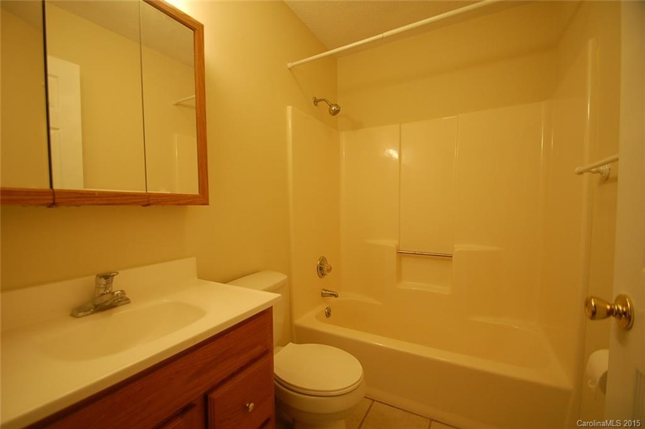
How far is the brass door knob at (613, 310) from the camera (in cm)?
53.0
